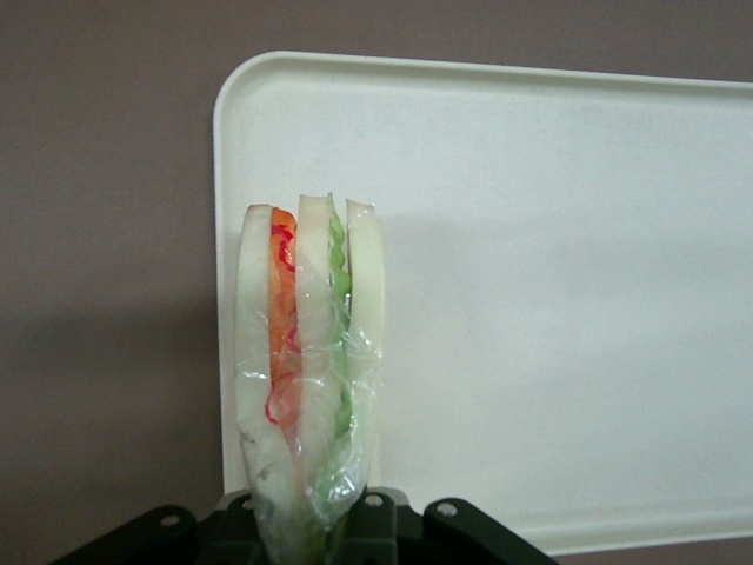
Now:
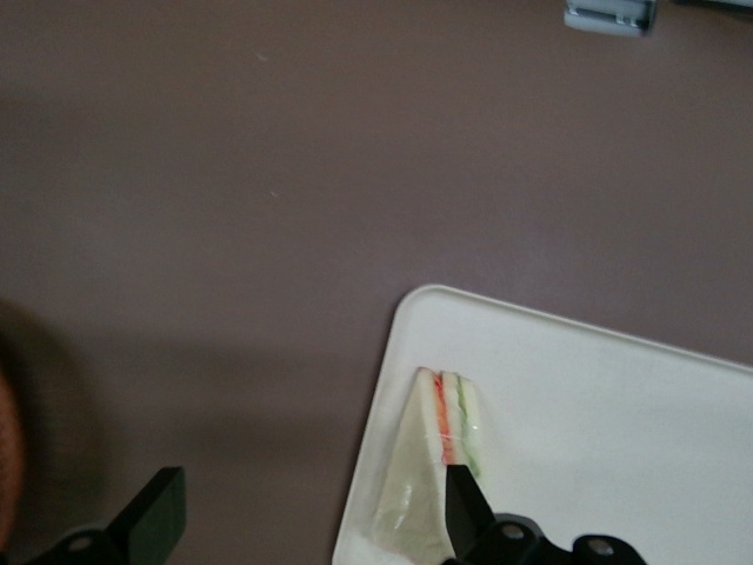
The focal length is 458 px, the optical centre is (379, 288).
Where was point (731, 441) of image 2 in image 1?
out of view
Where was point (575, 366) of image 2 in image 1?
[535, 148]
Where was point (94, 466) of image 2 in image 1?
out of view
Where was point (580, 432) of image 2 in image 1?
[561, 250]
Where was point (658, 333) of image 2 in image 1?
[652, 66]
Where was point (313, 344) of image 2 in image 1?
[87, 212]
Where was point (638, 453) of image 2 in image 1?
[649, 260]
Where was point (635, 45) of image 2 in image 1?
out of view
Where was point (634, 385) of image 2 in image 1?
[629, 158]
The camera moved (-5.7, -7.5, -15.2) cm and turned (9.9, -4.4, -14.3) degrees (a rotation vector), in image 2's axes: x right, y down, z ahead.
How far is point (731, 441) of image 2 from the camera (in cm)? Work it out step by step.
Same point in image 1: out of view, so can't triangulate
Estimated depth ≈ 39.8 cm
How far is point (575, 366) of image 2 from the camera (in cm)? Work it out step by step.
Same point in image 1: (535, 148)
Lens distortion: small
With the camera's turn undone = (535, 148) rotated by (-9.9, 4.4, 14.3) degrees = (590, 274)
Parallax in y = 274 - 366 = -92 px
Pixels from centre = 274 - 288 = -14 px
Depth = (focal length * move down - pixels from centre * move ahead) / parallax = (458 * (-7.5) - (-14) * (-15.2)) / (-92) = (-3435 - 212.8) / (-92) = -3647.8 / (-92) = 39.6 cm
